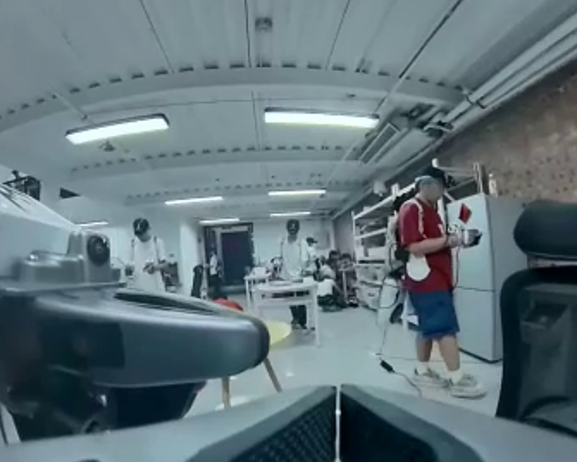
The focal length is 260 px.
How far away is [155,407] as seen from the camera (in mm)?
128

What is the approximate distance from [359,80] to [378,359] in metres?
2.812

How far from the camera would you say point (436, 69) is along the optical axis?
7.191 ft

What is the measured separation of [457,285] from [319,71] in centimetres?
247.8

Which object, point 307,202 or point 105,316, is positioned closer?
point 105,316

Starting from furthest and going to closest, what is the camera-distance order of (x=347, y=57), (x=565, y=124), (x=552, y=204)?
(x=347, y=57)
(x=565, y=124)
(x=552, y=204)

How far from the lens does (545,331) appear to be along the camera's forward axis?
376mm

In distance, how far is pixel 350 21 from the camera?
175.1cm

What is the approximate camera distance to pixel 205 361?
0.101 meters

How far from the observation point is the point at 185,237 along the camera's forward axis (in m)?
5.242

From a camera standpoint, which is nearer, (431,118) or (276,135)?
(431,118)

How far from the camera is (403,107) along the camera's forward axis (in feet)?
9.512

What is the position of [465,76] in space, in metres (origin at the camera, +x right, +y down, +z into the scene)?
(1.816, -1.730, 2.204)

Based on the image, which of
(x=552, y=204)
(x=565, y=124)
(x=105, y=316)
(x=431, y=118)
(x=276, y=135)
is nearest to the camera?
(x=105, y=316)

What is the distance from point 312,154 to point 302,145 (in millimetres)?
255

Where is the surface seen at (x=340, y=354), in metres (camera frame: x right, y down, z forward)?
(0.530, 1.331, 2.570)

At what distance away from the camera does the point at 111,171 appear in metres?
4.085

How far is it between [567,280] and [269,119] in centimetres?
269.2

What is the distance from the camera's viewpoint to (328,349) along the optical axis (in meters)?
2.773

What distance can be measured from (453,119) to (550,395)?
9.767 feet

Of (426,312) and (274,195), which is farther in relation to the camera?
(274,195)

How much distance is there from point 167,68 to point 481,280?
3.399 meters

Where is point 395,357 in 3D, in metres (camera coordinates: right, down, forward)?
(1.035, 1.262, 2.243)
